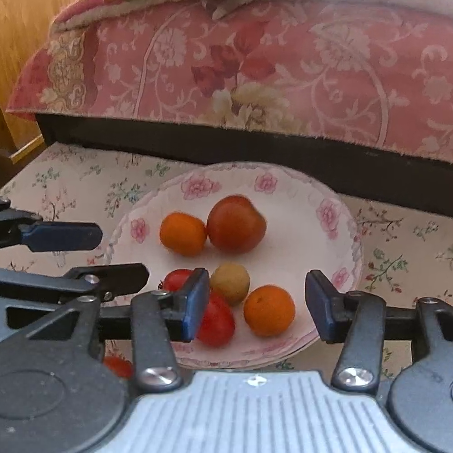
### Any idea how far the orange at (269,310) is from the red tomato at (216,328)?
33 millimeters

### The orange at (269,310) width?
31 millimeters

### Along the viewing direction, how far away is the orange at (269,310)?
191 millimeters

